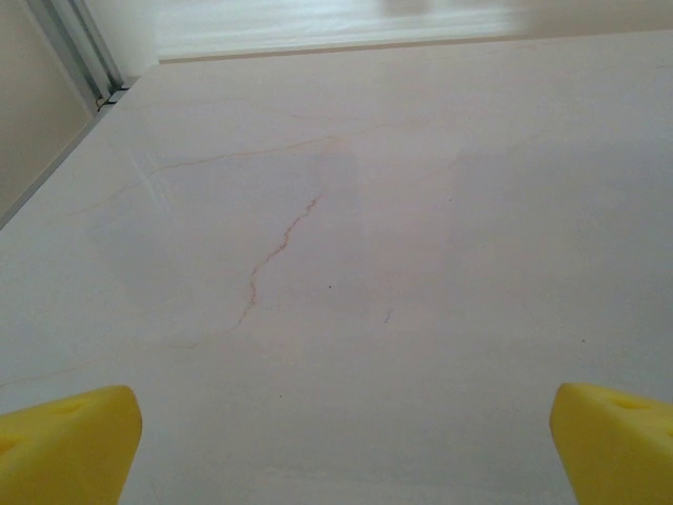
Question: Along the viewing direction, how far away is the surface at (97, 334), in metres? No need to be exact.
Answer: 0.20

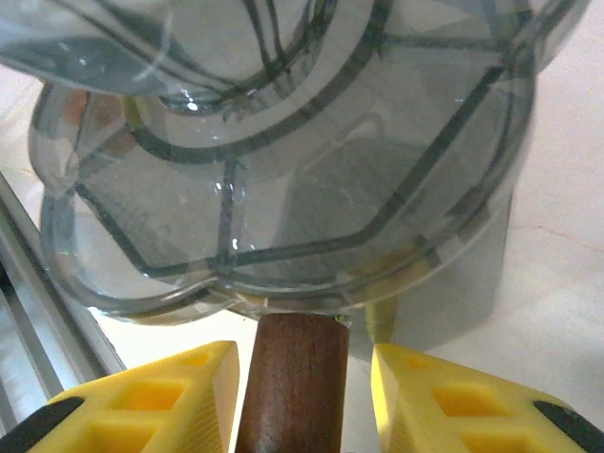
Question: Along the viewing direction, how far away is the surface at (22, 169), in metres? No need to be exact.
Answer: 0.28

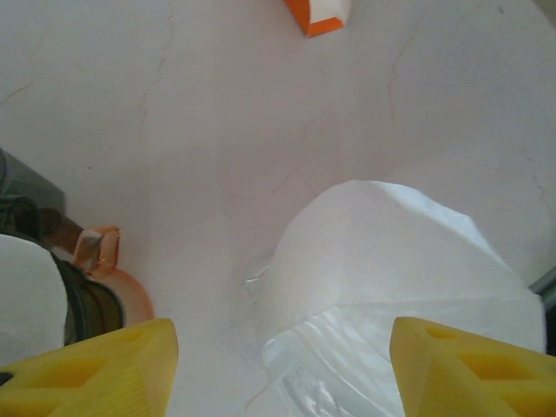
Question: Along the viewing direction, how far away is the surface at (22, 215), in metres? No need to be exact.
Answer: 0.16

